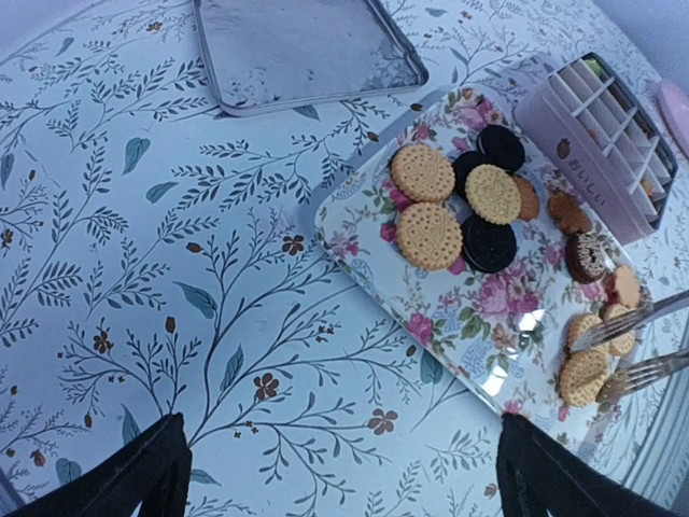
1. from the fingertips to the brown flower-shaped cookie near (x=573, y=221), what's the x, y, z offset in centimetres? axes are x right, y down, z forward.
(20.5, -8.1, 18.7)
